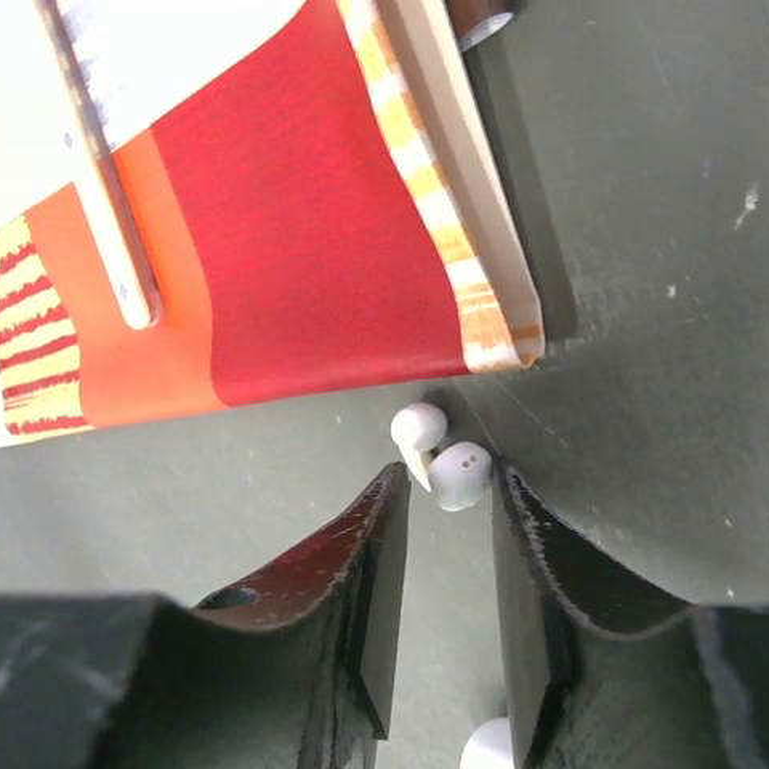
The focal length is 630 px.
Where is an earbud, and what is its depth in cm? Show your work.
Pixel: (455, 473)
Edge pixels: (397, 412), (480, 495)
Apparent size = sqrt((480 - 397)^2 + (495 - 412)^2) = 117 px
Physical size: about 2.8 cm
Distance = focal length * physical size / apparent size = 630 * 2.8 / 117 = 15.1 cm
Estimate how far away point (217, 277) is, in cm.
17.8
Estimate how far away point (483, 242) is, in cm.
12.0
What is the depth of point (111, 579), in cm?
31.8
